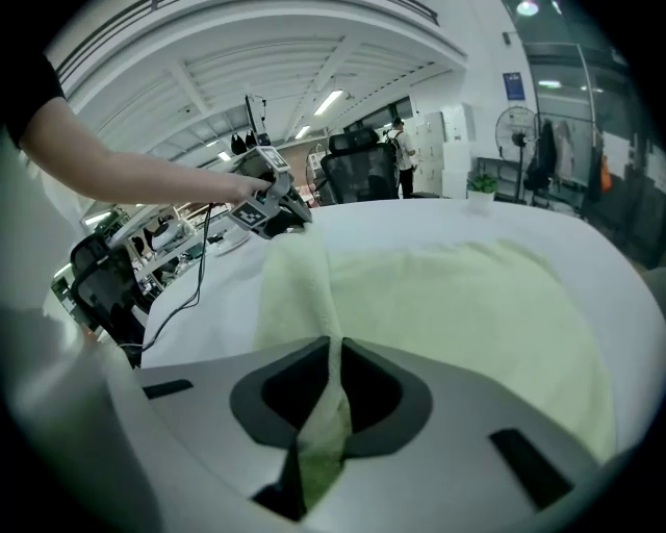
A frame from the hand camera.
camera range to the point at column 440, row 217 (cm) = 29
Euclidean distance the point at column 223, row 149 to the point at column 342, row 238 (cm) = 539
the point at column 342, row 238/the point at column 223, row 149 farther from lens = point at column 223, row 149
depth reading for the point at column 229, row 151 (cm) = 334
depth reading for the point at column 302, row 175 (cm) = 523
